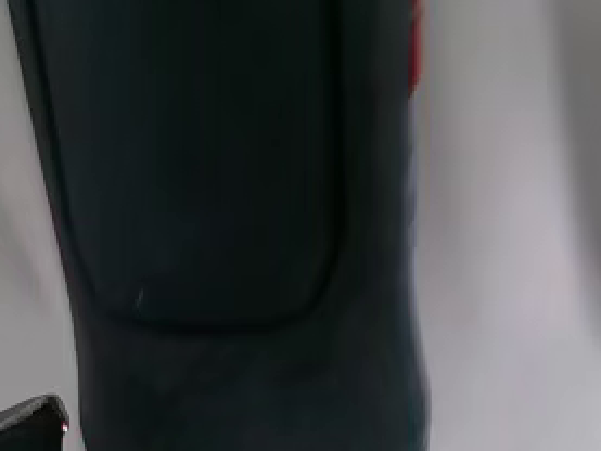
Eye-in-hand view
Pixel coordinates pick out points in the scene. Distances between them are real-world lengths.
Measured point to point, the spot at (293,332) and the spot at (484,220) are 0.040 m apart.
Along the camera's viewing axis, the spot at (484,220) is 0.109 m out.
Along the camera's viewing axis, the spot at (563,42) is 0.101 m out.
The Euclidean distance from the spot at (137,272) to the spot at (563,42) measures 0.057 m.
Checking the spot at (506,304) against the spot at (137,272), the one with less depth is the spot at (137,272).
